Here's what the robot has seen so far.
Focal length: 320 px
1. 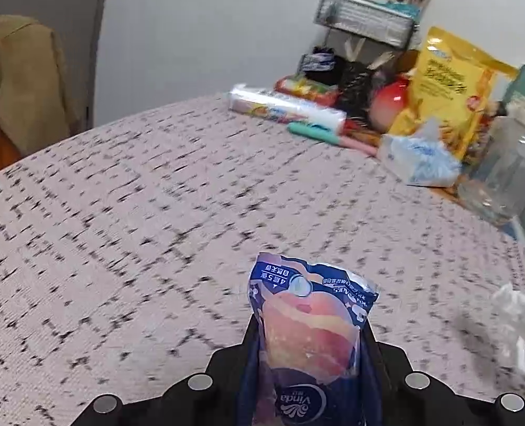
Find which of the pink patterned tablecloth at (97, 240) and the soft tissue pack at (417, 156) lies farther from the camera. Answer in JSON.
{"answer": "soft tissue pack"}
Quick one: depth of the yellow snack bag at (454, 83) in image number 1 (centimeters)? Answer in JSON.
{"answer_cm": 54.9}
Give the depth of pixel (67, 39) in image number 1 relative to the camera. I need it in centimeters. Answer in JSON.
{"answer_cm": 123.3}
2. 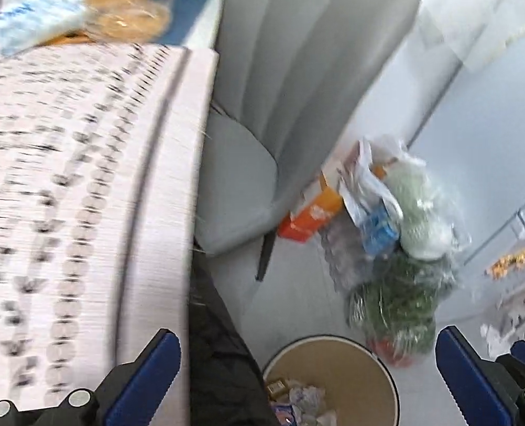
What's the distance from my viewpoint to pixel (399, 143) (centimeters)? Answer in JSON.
{"answer_cm": 91.4}
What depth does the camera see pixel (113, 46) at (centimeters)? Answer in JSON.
{"answer_cm": 33.4}
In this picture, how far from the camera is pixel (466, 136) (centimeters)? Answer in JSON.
{"answer_cm": 80.3}
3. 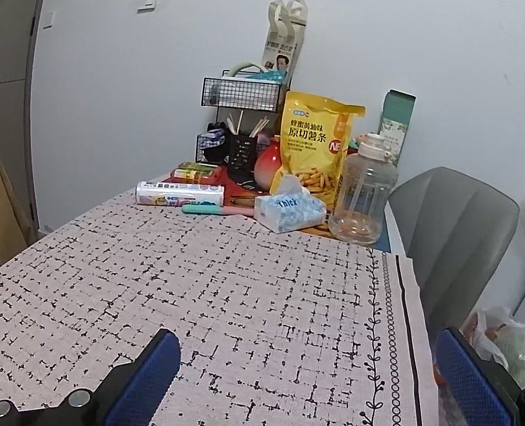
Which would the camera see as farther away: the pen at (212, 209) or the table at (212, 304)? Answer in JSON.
{"answer": "pen"}
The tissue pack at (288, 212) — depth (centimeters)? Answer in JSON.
{"answer_cm": 65.3}
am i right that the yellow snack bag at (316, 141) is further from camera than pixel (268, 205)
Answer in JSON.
{"answer": true}
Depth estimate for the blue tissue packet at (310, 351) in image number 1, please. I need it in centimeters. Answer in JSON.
{"answer_cm": 8.7}
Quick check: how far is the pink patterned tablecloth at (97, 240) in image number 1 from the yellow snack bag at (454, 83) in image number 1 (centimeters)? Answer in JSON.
{"answer_cm": 67.8}
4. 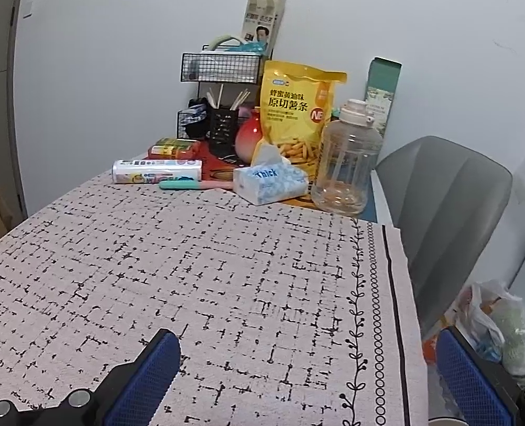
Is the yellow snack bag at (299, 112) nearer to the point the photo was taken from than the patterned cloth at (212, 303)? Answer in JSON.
{"answer": false}
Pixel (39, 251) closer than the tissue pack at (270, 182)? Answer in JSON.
{"answer": true}
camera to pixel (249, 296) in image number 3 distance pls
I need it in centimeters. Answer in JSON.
{"answer_cm": 46.1}
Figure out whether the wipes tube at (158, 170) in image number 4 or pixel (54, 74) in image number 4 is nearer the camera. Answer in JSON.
{"answer": "wipes tube at (158, 170) in image number 4"}
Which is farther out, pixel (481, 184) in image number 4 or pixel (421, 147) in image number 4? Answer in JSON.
{"answer": "pixel (421, 147) in image number 4"}
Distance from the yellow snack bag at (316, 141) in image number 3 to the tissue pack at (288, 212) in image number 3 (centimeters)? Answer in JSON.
{"answer_cm": 24.5}
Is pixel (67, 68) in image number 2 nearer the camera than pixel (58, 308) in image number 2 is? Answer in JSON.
{"answer": false}
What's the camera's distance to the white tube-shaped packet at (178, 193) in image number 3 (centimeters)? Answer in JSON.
{"answer_cm": 69.8}
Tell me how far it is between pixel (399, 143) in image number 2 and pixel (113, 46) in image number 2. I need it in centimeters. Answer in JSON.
{"answer_cm": 84.0}
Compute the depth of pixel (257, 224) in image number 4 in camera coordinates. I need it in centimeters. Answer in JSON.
{"answer_cm": 56.9}
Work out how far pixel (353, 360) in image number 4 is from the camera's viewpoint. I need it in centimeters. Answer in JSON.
{"answer_cm": 31.7}
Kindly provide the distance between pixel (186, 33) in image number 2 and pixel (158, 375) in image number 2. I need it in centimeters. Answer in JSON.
{"answer_cm": 44.6}
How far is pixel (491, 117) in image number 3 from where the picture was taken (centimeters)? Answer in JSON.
{"answer_cm": 87.0}
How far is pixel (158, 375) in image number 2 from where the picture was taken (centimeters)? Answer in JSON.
{"answer_cm": 9.2}
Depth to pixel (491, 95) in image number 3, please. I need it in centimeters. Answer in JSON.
{"answer_cm": 84.8}
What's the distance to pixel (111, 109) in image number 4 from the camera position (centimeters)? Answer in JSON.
{"answer_cm": 122.0}
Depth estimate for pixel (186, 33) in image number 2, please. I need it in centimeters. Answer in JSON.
{"answer_cm": 40.4}
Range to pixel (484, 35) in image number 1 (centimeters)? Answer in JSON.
{"answer_cm": 66.3}
